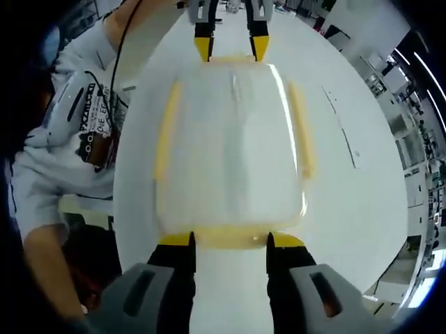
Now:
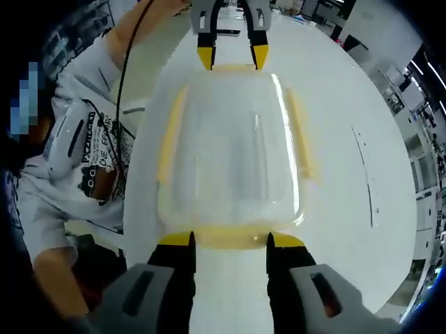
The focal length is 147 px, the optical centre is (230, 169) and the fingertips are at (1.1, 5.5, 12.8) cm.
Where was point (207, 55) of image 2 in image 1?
[204, 46]
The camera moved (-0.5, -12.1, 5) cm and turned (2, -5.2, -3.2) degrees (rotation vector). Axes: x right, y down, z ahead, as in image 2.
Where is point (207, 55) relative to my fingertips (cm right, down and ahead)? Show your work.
In image 1: (204, 46)
Lens distortion: too large to triangulate
Depth ≈ 15.2 cm
Right of the camera ≈ -3.2 cm
Down from the camera ≈ -15.5 cm
Offset = (right, down, depth) - fingertips = (-3.2, -15.5, 15.2) - (1.1, 5.5, 12.8) = (-4.3, -21.0, 2.4) cm
Between the fingers? no
